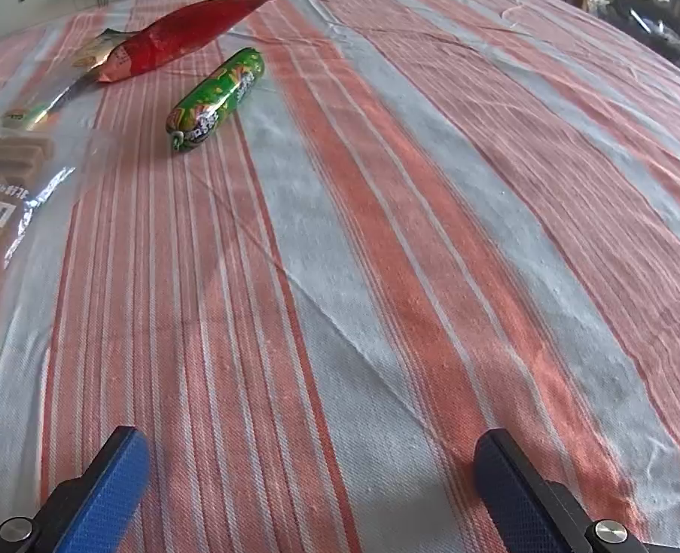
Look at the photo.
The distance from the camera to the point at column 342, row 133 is 0.22 m.
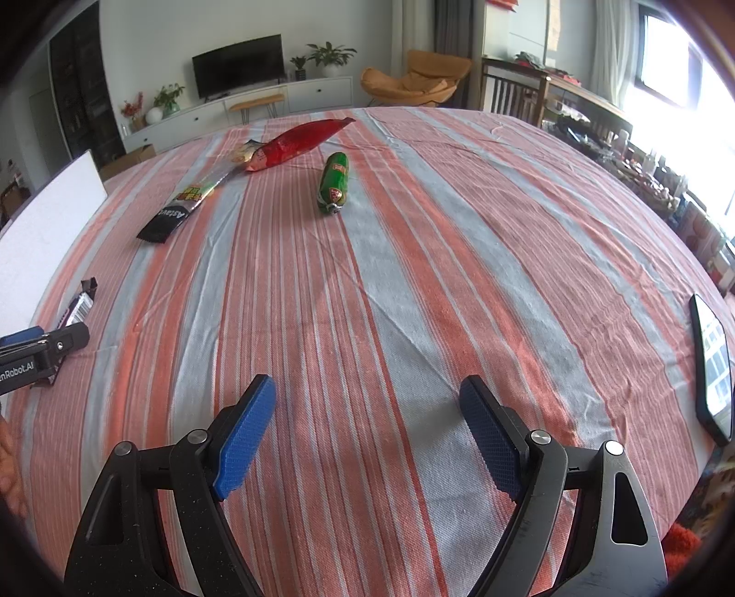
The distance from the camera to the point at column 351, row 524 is 0.08 m.
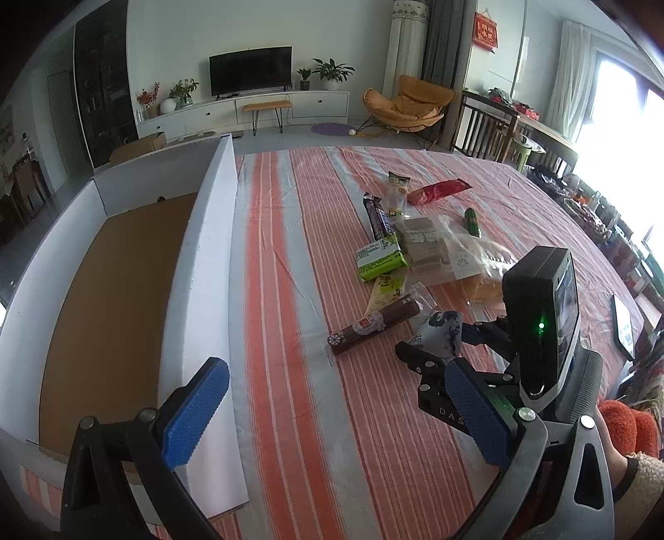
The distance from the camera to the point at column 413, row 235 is 0.29 m.
